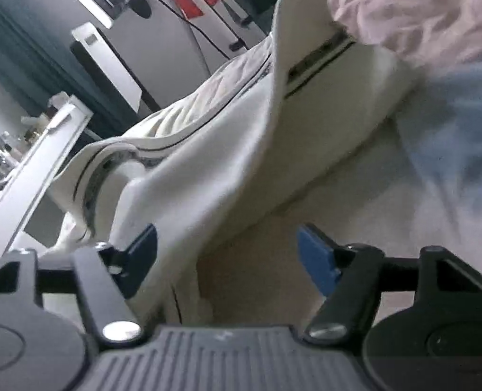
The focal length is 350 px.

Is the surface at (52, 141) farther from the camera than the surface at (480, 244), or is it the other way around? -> Probably the surface at (52, 141).
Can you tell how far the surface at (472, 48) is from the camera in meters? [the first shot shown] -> The surface at (472, 48) sits about 0.24 metres away.
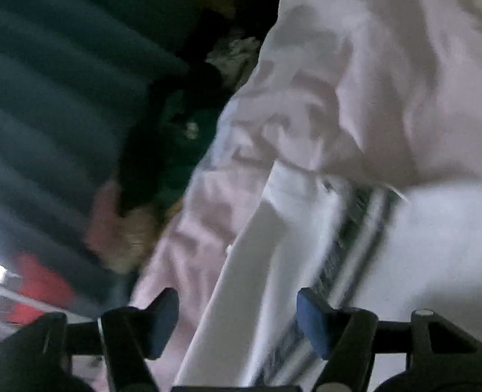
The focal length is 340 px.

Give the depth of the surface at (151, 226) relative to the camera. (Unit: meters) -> Close to 1.00 metres.
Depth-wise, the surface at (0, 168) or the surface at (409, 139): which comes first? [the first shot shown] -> The surface at (409, 139), it seems.
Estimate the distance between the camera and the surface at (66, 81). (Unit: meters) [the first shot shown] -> Roughly 1.66 metres.
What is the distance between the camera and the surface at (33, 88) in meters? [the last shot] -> Somewhere near 1.01 metres.
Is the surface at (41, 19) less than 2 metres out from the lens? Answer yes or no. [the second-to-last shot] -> yes
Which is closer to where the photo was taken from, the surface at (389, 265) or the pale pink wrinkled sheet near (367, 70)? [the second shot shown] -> Closer: the surface at (389, 265)
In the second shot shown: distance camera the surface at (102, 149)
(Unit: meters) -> It's 1.15 metres away.
